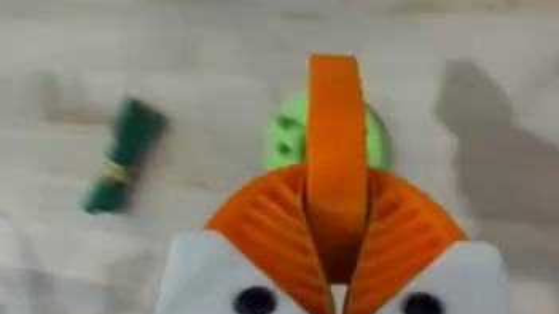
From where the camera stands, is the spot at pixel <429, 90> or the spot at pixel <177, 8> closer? The spot at pixel <429, 90>.
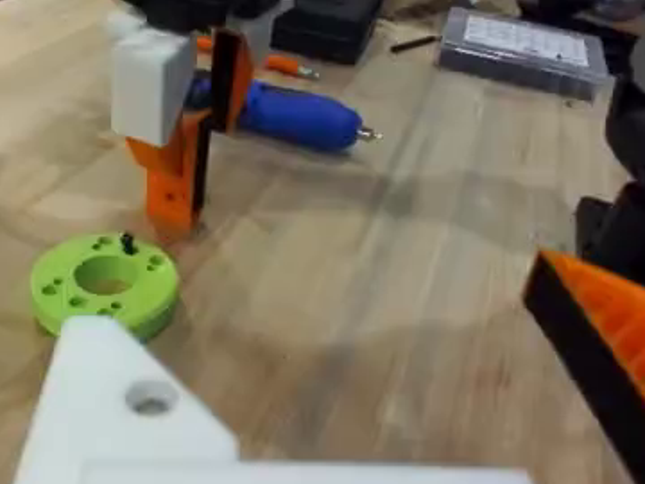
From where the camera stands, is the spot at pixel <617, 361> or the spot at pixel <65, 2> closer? The spot at pixel <617, 361>.
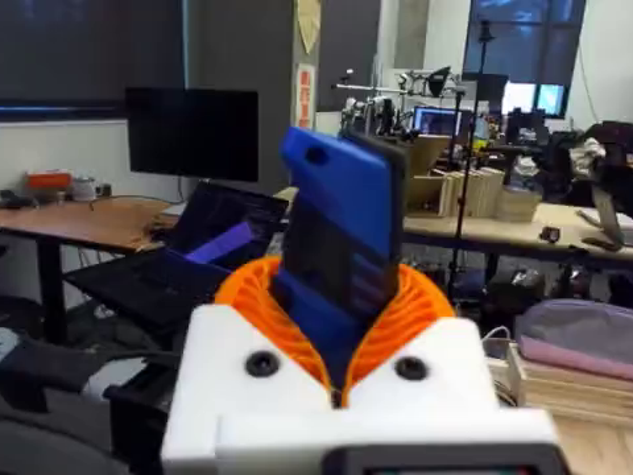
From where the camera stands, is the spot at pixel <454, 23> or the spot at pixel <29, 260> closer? The spot at pixel <29, 260>.
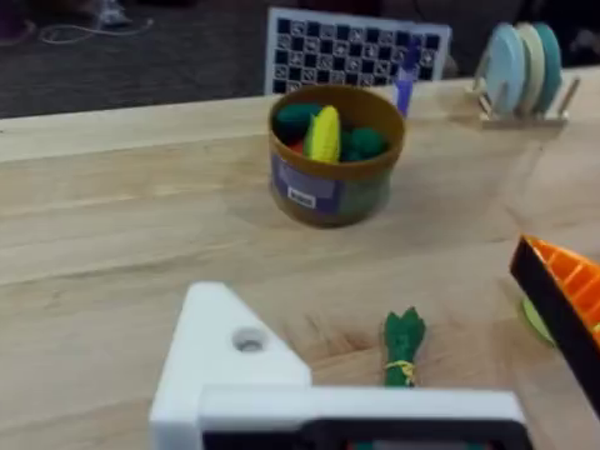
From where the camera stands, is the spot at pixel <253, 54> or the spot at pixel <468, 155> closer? The spot at pixel <468, 155>.
